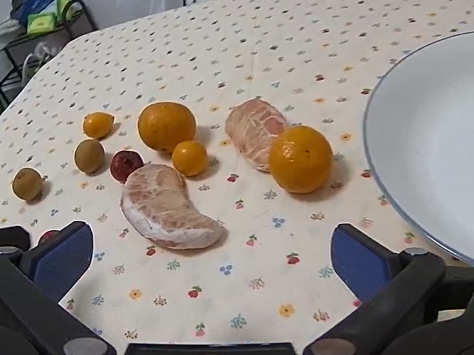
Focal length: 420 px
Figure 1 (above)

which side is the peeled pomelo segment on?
left
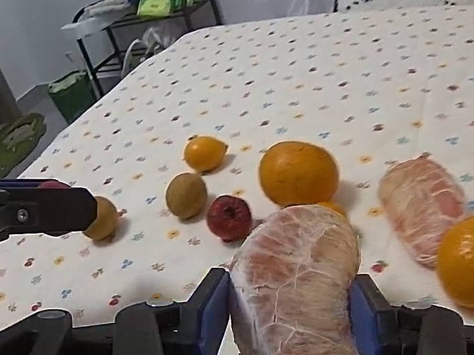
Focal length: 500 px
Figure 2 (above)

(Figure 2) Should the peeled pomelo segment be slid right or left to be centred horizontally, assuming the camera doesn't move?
left
